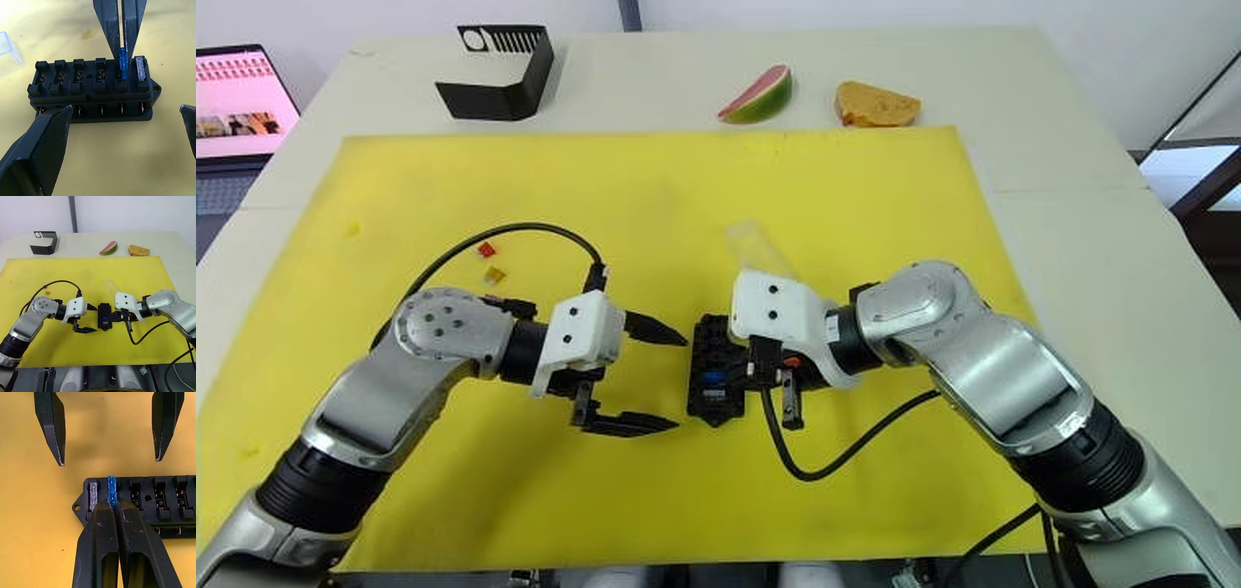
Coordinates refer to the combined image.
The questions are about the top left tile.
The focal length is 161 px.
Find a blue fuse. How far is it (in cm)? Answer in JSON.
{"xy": [123, 61], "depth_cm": 10.2}
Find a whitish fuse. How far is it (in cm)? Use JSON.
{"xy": [140, 69], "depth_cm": 10.4}
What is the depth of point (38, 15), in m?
0.209
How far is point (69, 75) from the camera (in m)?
0.115
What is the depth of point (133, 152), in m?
0.107
